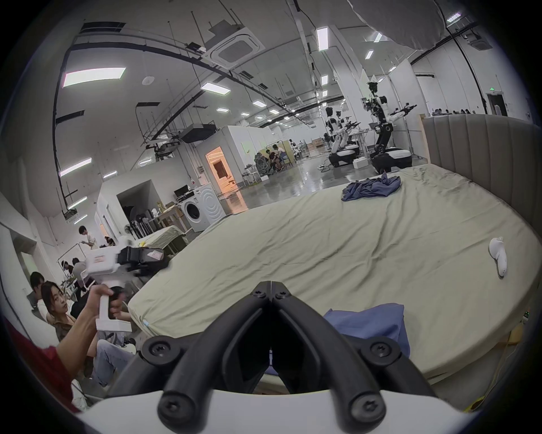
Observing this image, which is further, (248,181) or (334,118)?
(248,181)

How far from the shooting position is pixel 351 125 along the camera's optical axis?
10.827 ft

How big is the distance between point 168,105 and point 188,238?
5.887 meters

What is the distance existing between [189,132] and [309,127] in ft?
18.589

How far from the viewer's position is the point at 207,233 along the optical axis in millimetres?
1256

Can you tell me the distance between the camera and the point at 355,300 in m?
0.309

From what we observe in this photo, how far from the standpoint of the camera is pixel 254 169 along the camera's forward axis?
7331 millimetres

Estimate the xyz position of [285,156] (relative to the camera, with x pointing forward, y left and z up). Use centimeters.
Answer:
(696.7, -67.5, 274.7)

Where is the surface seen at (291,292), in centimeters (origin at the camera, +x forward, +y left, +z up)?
(41.4, -5.7, -20.8)

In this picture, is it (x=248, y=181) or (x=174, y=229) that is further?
(x=248, y=181)

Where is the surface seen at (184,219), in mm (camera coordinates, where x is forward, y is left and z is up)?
(3466, 2050, -40)

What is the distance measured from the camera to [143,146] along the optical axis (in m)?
5.299

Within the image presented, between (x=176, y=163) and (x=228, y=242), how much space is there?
7.991m

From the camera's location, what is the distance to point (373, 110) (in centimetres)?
184.7

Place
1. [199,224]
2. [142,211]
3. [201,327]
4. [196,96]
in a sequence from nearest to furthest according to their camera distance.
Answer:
1. [201,327]
2. [199,224]
3. [196,96]
4. [142,211]

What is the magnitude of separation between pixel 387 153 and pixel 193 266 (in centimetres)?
280.7

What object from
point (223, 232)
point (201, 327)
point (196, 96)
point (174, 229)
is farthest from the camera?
point (196, 96)

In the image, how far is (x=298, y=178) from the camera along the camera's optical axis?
4.401 meters

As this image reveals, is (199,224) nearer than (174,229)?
No

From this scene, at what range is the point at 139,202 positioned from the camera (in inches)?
230.05

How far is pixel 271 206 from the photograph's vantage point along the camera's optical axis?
123.5cm

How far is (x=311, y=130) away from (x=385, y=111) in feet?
20.450

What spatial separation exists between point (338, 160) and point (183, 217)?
4.062m
